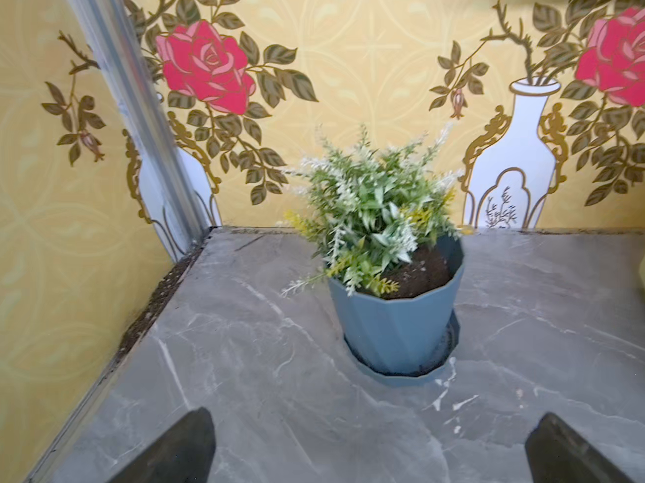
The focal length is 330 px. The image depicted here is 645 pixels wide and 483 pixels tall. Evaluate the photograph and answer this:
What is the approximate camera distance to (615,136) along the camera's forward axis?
0.420 meters

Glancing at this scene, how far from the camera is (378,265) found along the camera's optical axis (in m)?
0.262

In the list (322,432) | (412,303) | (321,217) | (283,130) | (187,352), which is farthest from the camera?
(283,130)

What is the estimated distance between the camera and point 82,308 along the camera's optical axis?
42.8 cm

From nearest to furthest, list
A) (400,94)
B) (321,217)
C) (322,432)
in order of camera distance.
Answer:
1. (321,217)
2. (322,432)
3. (400,94)

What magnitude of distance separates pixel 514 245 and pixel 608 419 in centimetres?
24.8

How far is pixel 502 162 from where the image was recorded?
471 millimetres

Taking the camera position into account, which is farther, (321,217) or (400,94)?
(400,94)

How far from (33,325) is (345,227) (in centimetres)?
34.2

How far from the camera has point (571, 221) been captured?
501mm

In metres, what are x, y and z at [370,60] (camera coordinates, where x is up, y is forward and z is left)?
(0.222, 0.430, -0.065)

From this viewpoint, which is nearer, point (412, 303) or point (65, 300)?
point (412, 303)

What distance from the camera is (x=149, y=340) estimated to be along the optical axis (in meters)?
0.427

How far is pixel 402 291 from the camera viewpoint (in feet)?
0.884

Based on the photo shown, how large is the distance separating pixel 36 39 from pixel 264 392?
0.411 meters

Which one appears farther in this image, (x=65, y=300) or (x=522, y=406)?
(x=65, y=300)

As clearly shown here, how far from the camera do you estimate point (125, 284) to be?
49.2 cm

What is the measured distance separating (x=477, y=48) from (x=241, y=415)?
0.481 metres

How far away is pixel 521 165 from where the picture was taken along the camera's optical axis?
1.536 ft

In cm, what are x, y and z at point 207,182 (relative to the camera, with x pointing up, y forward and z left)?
(9.1, 57.7, 18.4)

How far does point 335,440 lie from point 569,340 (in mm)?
275

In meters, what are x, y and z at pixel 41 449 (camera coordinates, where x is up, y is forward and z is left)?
(-0.203, 0.384, 0.286)

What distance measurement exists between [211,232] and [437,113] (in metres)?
0.424
